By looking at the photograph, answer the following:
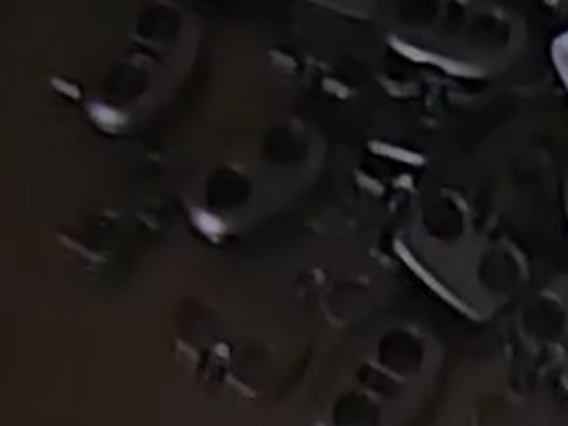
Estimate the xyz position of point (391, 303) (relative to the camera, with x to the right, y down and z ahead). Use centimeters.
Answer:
(1.4, 1.2, 22.7)

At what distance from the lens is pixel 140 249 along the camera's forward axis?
0.762 feet

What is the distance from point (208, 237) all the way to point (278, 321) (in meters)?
0.015

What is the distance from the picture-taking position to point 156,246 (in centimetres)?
23.2

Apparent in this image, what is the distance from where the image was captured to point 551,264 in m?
0.224

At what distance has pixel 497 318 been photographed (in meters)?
0.223

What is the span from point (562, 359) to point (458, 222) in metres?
0.023

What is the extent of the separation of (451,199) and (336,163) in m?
0.017

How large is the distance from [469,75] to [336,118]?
19 mm

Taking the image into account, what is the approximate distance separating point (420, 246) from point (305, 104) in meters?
0.026

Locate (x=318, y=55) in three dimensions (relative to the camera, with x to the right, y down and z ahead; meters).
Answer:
(0.005, -0.022, 0.237)

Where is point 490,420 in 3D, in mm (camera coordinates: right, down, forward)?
(27, 27, 221)

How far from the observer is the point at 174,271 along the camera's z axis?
0.232m

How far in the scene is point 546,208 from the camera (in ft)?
0.741

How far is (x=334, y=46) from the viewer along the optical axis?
23.7 centimetres

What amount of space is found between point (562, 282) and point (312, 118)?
0.134 ft

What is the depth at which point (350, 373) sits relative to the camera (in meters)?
0.220

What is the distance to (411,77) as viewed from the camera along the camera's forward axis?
23.1 centimetres
